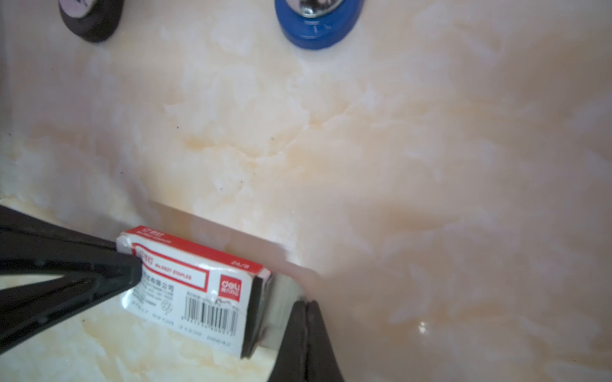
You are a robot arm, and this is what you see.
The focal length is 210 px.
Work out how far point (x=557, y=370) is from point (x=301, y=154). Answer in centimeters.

12.4 cm

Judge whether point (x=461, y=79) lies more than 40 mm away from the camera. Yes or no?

yes

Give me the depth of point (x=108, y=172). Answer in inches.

4.9 in

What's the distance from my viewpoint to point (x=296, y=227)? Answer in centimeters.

10.0 cm

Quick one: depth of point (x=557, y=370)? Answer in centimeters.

7.9 cm

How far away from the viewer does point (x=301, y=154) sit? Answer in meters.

0.098 m

